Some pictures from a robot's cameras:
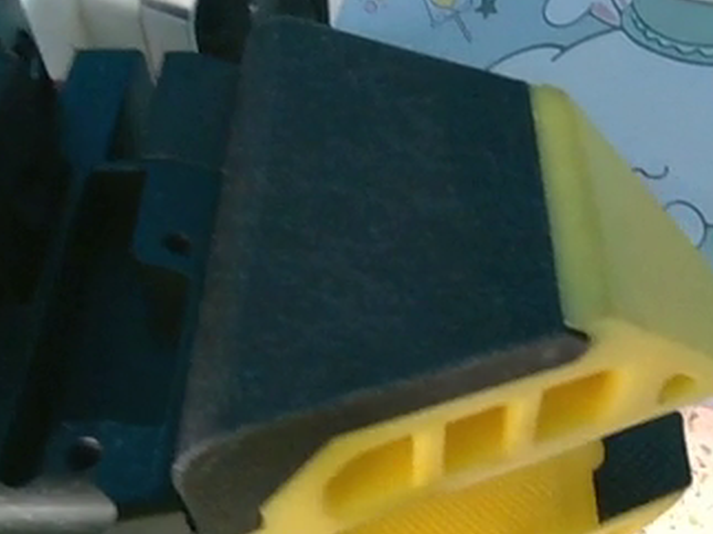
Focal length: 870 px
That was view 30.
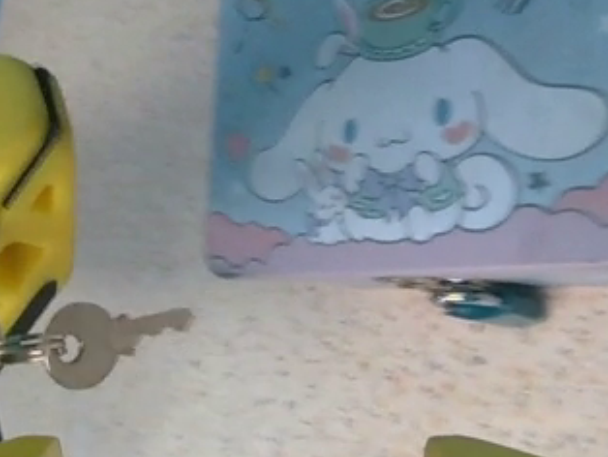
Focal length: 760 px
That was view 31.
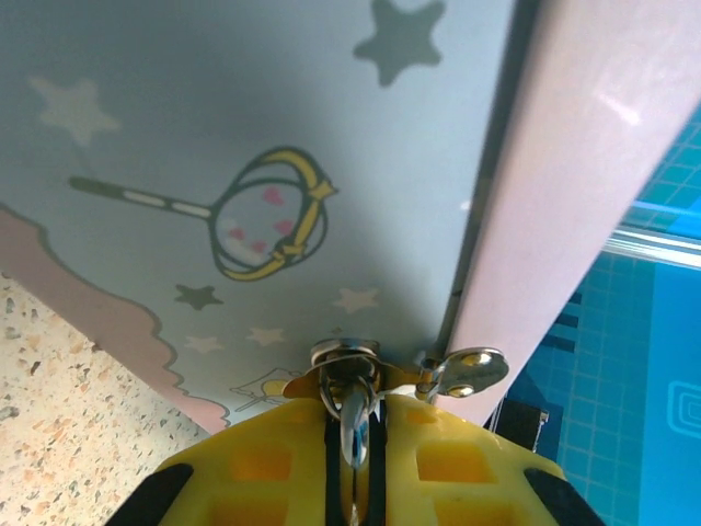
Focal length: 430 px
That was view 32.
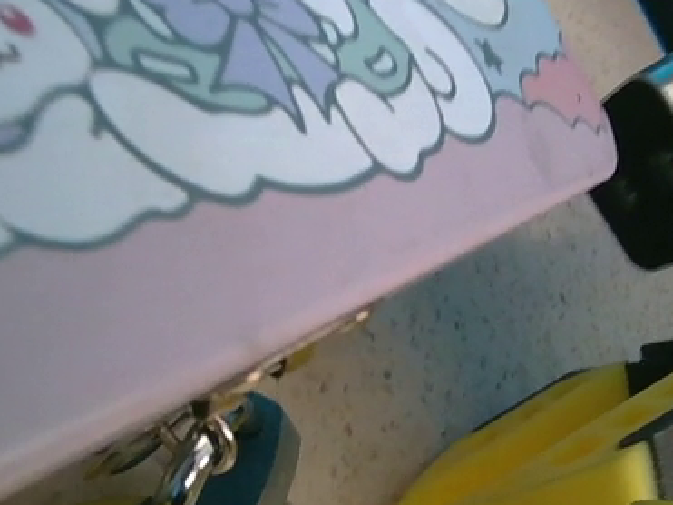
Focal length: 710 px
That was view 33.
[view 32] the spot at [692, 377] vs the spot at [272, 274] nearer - The spot at [272, 274].
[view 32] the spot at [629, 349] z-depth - 68.0cm.
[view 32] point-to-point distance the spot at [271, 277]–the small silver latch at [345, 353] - 2.1cm.
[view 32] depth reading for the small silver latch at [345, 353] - 7.5cm.
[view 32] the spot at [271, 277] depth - 6.3cm.
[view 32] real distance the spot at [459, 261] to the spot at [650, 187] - 74.3cm.
